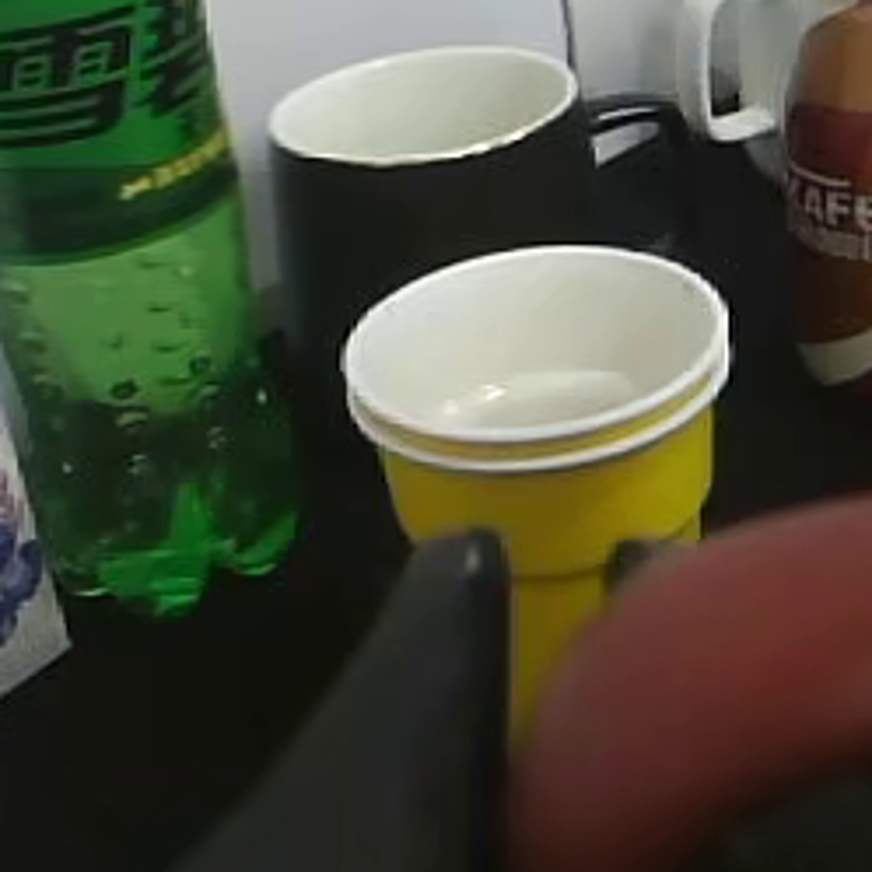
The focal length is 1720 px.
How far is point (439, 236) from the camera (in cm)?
40.7
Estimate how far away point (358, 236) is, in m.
0.410
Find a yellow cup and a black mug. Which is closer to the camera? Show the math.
Yellow cup: pixel (530, 390), depth ≈ 34.6 cm
Black mug: pixel (421, 162), depth ≈ 40.2 cm
Depths: 34.6 < 40.2
Closer: yellow cup
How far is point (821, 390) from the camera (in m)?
0.455
